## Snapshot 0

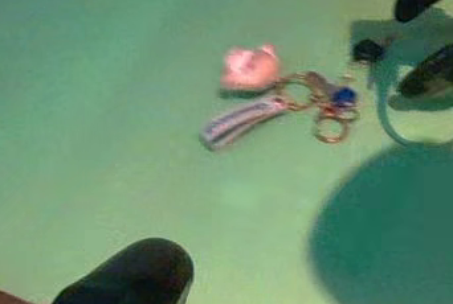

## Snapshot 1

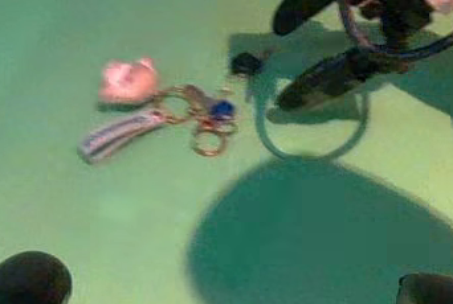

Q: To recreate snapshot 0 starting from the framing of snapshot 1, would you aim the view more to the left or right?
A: left
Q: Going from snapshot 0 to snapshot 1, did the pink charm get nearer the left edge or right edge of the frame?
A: left edge
